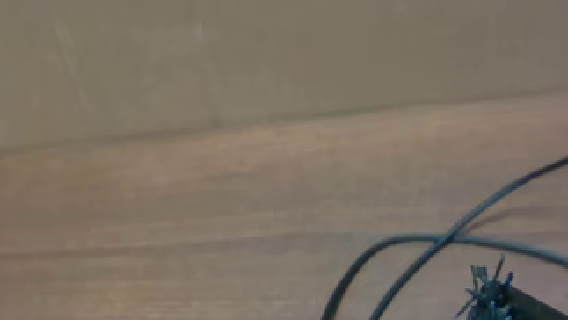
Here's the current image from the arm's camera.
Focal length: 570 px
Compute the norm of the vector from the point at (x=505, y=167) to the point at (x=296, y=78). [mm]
201 mm
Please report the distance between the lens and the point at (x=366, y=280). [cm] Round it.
44 cm
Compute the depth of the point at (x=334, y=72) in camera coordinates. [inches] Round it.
22 in
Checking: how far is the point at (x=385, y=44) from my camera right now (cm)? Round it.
55 cm
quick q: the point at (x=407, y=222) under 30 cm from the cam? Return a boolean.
false
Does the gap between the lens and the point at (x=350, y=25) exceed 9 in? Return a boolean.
true
